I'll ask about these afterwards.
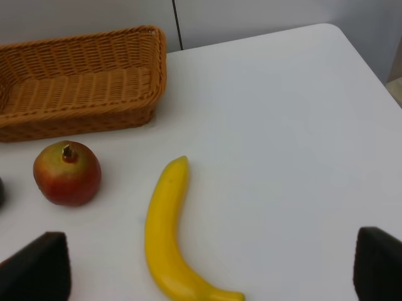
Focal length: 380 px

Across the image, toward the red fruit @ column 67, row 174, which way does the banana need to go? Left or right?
Left.

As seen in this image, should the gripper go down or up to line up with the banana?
Down.

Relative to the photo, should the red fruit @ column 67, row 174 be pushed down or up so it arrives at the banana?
Down.

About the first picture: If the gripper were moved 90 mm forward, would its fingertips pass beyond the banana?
No.

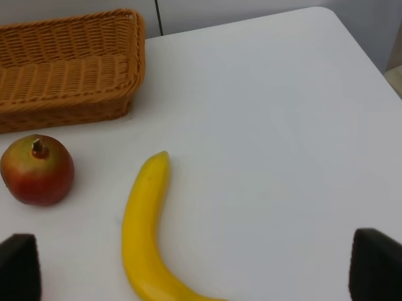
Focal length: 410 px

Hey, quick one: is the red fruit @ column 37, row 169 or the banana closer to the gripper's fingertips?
The banana.

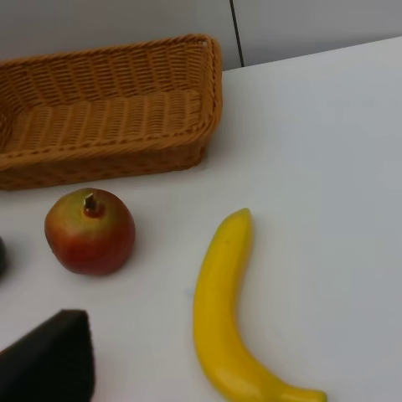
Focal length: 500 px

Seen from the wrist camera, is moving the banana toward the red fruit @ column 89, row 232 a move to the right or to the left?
Left.

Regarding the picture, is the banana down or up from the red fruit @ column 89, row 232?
Down.

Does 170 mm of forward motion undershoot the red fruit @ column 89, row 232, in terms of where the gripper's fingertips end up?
Yes.

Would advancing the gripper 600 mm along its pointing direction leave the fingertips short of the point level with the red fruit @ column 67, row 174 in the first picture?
No.

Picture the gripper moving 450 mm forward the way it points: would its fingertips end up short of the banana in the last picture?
No.

